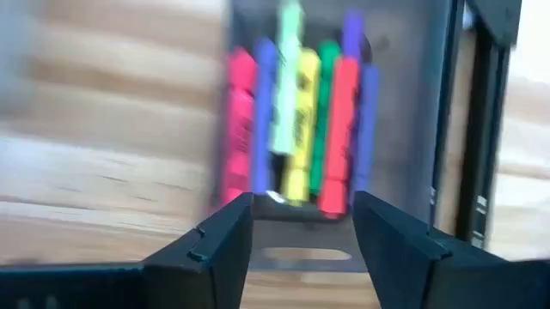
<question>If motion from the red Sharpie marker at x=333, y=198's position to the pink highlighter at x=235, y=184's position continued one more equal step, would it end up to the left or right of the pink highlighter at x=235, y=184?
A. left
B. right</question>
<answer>A. left</answer>
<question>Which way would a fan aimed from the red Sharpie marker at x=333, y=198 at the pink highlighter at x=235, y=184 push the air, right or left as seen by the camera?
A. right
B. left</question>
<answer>B. left</answer>
